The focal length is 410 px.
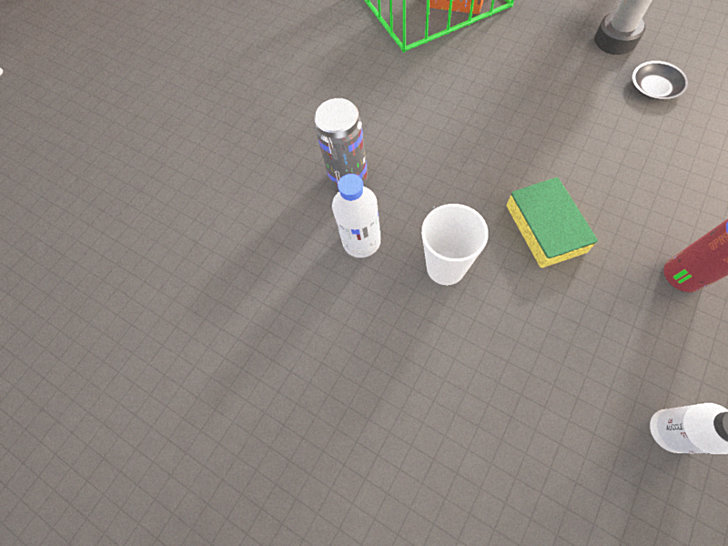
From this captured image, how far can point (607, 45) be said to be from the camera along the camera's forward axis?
0.72 metres

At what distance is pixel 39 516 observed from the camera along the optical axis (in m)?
0.52

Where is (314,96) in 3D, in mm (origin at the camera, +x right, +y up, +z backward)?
(-91, 323, -754)

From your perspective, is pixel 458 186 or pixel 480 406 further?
pixel 458 186

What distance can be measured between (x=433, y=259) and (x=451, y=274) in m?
0.04

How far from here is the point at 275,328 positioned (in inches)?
23.13

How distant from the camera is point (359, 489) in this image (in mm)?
500

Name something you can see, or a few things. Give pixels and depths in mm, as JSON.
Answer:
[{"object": "sponge", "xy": [551, 222], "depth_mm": 575}, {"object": "bowl", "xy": [660, 80], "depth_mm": 695}, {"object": "cup", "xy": [452, 241], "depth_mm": 583}, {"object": "bottle", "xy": [357, 217], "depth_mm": 520}]

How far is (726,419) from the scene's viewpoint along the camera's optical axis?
39.9 centimetres

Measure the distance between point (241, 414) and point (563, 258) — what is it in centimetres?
49.0

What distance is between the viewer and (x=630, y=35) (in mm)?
698

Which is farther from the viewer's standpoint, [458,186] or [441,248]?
[458,186]

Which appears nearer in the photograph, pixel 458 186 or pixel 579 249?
pixel 579 249

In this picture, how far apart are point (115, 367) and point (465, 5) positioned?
0.87 m

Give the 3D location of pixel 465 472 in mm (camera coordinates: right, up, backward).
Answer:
(122, -241, -497)

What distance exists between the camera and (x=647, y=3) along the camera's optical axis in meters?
0.66

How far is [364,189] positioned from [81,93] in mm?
674

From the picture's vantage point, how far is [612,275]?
1.889ft
